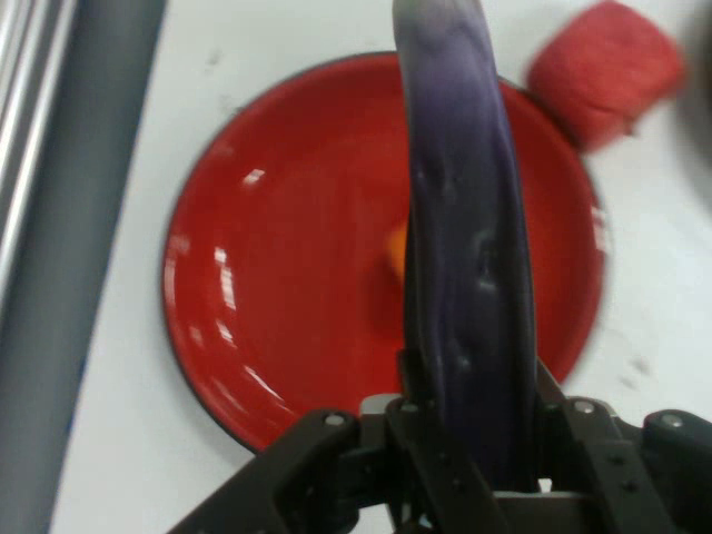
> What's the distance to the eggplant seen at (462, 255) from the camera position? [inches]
5.8 inches
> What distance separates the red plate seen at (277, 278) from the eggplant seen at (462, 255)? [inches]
10.4 inches
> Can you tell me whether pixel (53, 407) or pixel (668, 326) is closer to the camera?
Pixel (668, 326)
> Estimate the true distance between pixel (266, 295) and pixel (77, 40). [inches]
9.6 inches
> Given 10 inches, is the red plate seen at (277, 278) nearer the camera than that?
No
